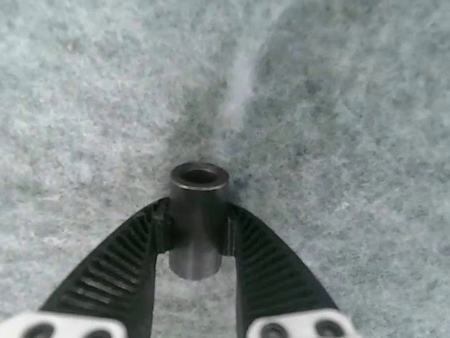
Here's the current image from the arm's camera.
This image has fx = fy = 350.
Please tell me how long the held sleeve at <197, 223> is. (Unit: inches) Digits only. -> 1.6
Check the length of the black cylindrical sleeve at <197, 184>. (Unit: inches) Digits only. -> 1.5
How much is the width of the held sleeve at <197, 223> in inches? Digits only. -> 0.7
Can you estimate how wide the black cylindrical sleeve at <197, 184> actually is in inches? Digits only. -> 0.7
